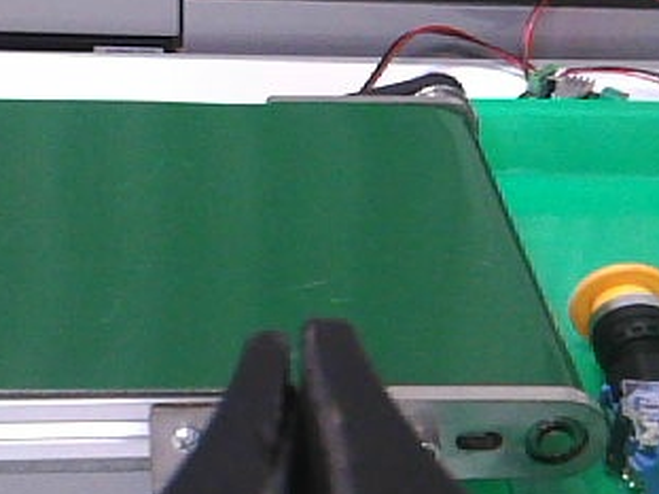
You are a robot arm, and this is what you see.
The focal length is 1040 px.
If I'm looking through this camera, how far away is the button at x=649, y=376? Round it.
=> I'd estimate 33cm.
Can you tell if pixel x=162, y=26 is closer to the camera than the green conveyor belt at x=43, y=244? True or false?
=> false
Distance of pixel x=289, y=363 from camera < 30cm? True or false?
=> true
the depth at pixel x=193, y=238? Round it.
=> 31cm, roughly.
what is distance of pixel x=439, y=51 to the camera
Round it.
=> Maybe 57cm.
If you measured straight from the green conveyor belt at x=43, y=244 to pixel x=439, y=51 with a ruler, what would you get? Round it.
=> Best guess: 32cm.
